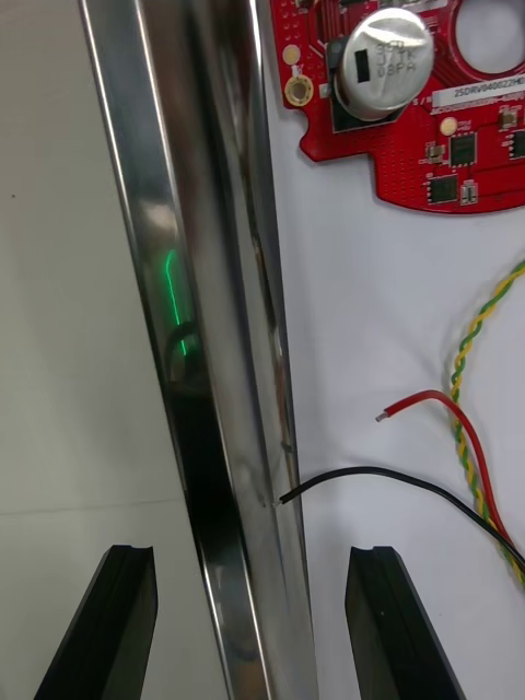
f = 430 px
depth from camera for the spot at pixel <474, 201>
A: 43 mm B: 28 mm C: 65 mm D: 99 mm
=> D
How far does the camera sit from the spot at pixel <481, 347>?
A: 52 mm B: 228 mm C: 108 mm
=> C
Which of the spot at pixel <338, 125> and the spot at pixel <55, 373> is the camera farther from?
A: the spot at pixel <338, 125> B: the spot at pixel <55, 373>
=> B
